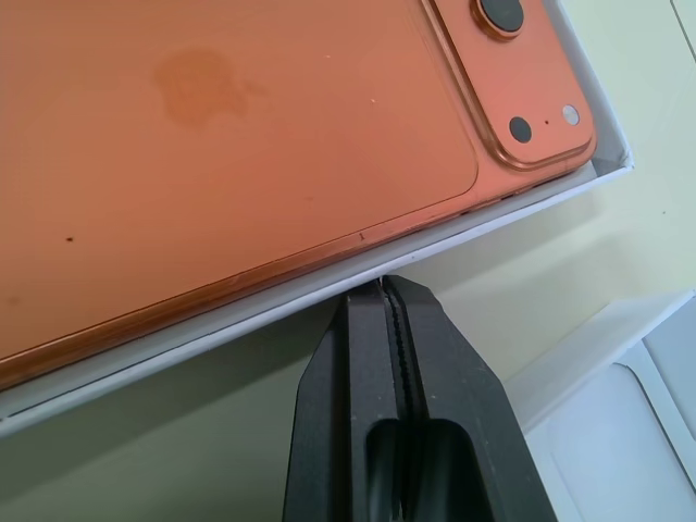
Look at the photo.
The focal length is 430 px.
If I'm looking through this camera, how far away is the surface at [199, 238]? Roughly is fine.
about 8 centimeters
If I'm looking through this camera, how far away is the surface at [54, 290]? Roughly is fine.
about 7 centimeters
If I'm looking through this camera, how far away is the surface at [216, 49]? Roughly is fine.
about 8 centimeters
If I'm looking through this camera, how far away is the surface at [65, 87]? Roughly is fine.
about 7 centimeters
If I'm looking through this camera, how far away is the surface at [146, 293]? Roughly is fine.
about 7 centimeters
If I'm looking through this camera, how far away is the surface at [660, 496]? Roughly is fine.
about 12 centimeters
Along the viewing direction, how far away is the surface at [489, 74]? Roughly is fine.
about 10 centimeters
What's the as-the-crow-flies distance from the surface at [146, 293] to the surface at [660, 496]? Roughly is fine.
about 14 centimeters
